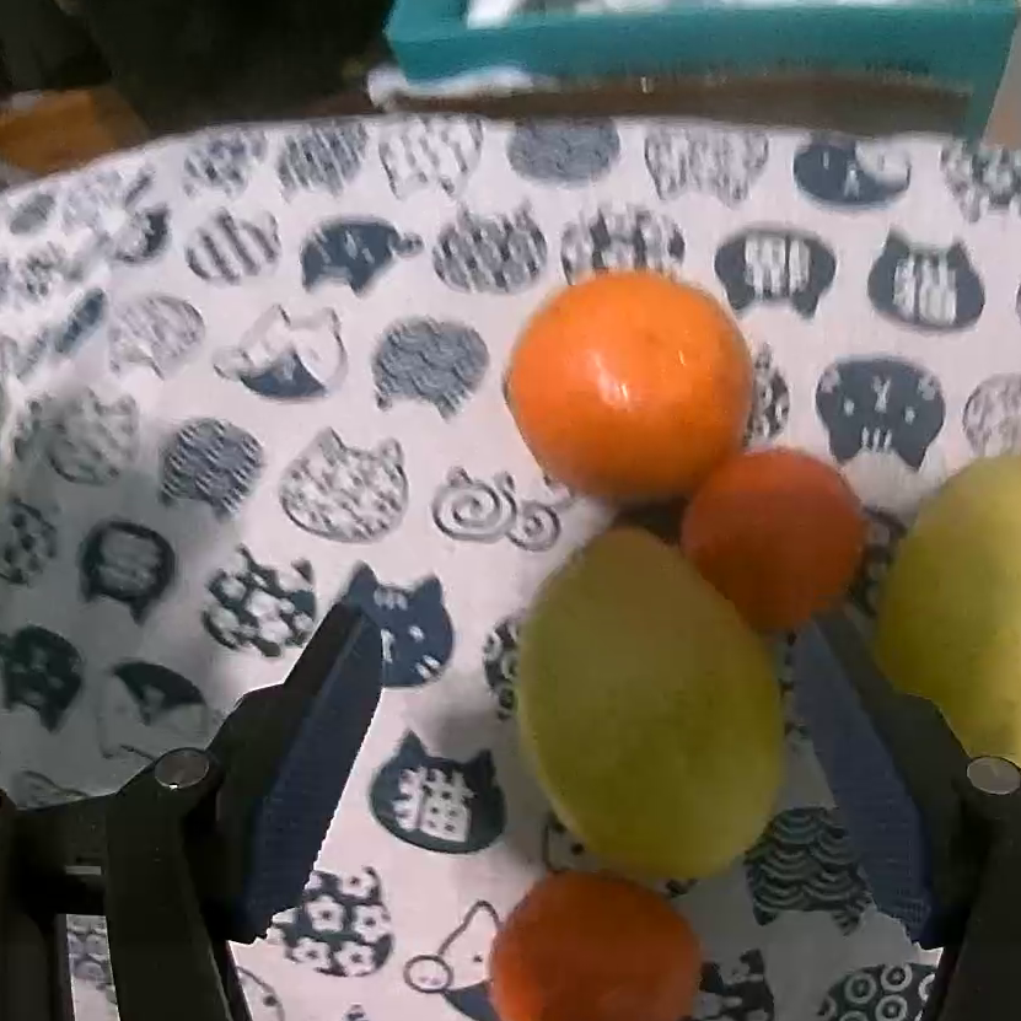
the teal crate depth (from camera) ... 33 centimetres
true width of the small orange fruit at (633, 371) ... 6 centimetres
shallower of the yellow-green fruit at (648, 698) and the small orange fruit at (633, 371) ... The yellow-green fruit
